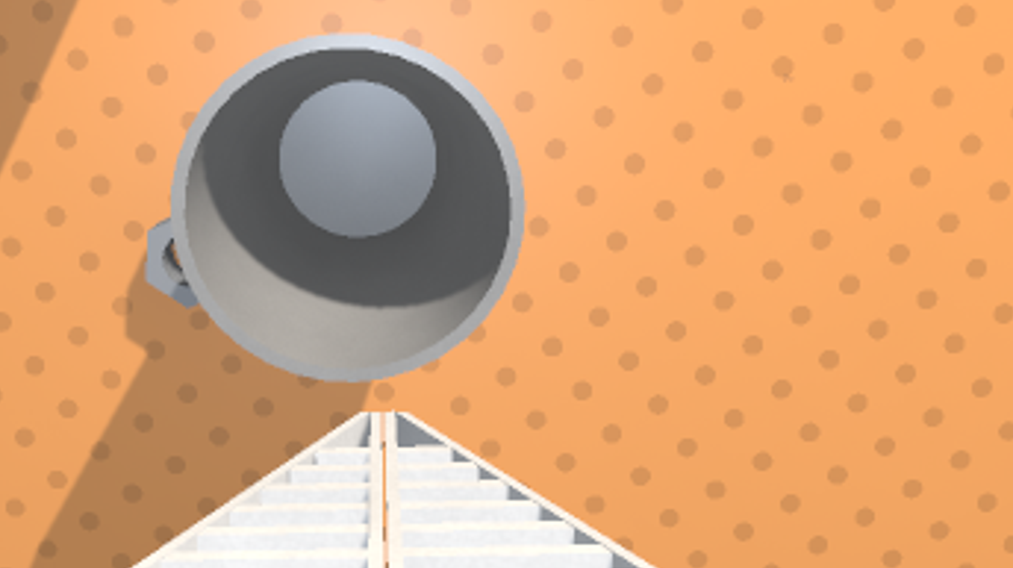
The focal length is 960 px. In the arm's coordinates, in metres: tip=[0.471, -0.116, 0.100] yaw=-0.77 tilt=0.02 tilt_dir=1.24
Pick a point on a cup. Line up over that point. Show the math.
Cup: pixel (348, 207)
Where the gripper would land: (383, 225)
Gap right in the picture: about -0.011 m
Gap up in the picture: about 0.005 m
Picture right, in the arm's axes = (cos(yaw), sin(yaw)) = (cos(-0.77), sin(-0.77)) = (0.718, -0.696)
Picture up, in the arm's axes = (-sin(yaw), cos(yaw)) = (0.696, 0.718)
Move = gap right * picture right + gap up * picture up = -0.011 * (0.718, -0.696) + 0.005 * (0.696, 0.718) = (-0.004, 0.011) m
New position = tip + move = (0.471, -0.116) + (-0.004, 0.011) = (0.467, -0.105) m
Distance to move = sqrt((-0.004)^2 + 0.011^2) = 0.012 m
Lined up already (within 0.02 m)? 0.012 < 0.02, so yes
